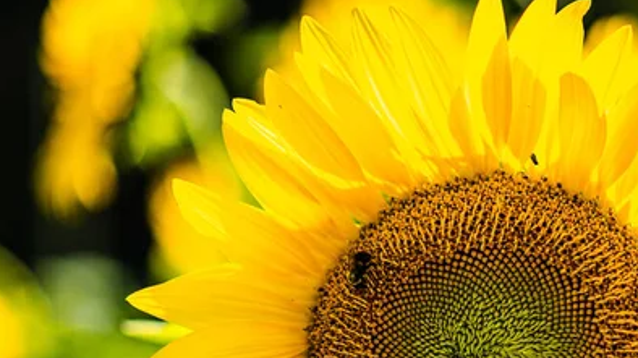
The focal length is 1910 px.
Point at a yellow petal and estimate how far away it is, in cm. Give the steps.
Pixel: (222, 300)
Opposite edges: (128, 297), (310, 303)
Apparent span = √((310 − 128)² + (303 − 297)²) = 182 px
Actual span ≈ 5.8 cm
Distance = focal length × actual span / apparent span = 1910 × 5.8 / 182 = 60.9 cm
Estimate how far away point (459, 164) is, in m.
0.61
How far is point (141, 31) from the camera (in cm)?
87.6
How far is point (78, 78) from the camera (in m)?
0.91
